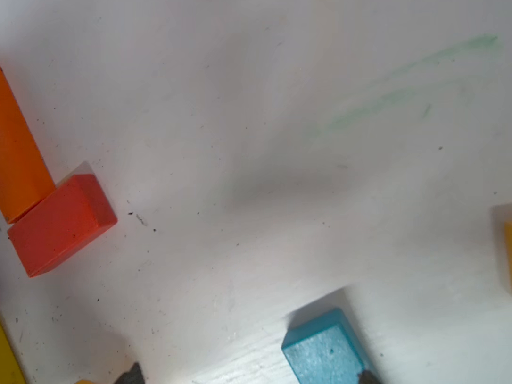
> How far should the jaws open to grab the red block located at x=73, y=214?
roughly 3.2 cm
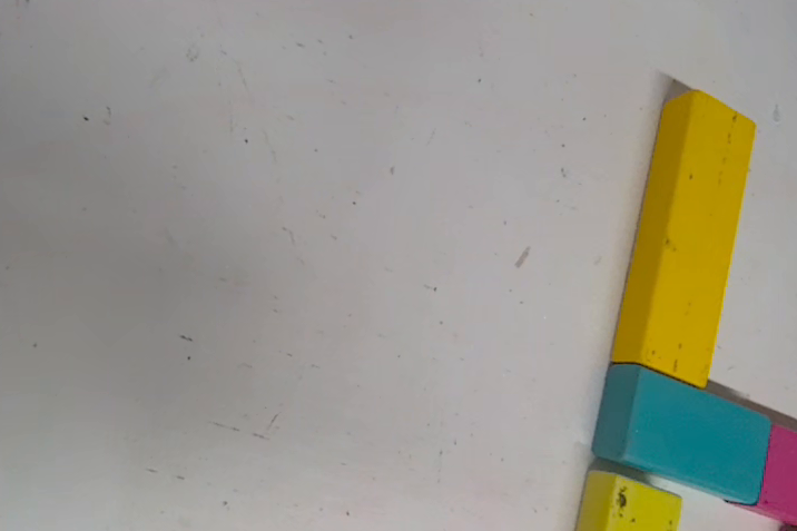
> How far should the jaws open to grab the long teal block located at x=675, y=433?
roughly 2.9 cm
